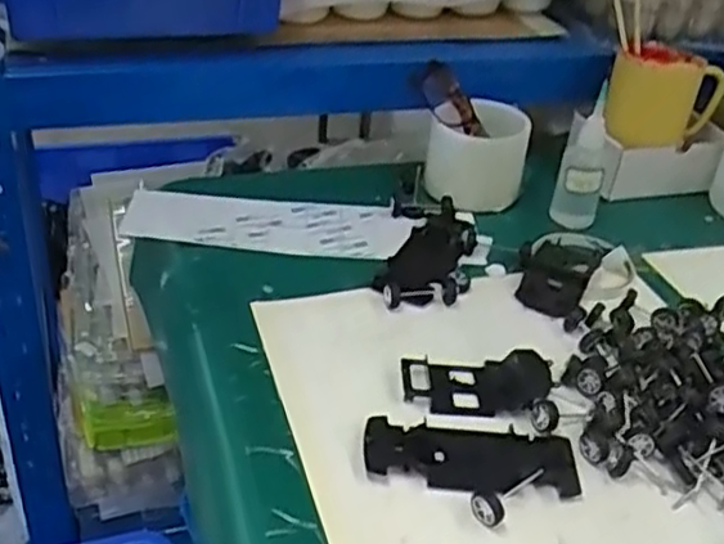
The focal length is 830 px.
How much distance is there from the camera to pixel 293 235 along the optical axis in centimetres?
68.5

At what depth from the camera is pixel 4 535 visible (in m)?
1.021

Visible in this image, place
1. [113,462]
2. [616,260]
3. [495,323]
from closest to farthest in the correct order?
[495,323] → [616,260] → [113,462]

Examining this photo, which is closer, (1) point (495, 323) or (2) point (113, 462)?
(1) point (495, 323)

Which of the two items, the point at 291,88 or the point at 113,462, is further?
the point at 113,462

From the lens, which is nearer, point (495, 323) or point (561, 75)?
point (495, 323)

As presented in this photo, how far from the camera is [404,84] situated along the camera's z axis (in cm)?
79.4

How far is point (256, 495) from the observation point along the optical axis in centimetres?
46.7

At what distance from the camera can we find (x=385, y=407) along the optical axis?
1.745 feet

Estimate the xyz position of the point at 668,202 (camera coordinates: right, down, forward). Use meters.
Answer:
(0.295, -0.067, 0.804)

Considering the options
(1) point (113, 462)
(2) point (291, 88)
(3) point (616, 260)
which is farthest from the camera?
(1) point (113, 462)

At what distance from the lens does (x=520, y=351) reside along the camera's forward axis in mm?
558

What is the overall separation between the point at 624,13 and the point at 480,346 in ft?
1.306

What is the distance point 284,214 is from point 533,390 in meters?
0.275

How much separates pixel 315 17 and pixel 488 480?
0.483 meters

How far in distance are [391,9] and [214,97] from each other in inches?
7.94

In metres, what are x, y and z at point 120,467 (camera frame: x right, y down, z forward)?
(-0.279, 0.226, 0.951)

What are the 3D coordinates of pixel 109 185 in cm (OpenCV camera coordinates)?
(-33.0, -11.3, 107.7)

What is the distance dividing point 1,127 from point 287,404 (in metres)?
0.344

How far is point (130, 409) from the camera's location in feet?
2.956

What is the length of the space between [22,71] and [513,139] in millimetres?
411

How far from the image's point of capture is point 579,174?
0.710 meters

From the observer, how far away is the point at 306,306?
60.4 cm
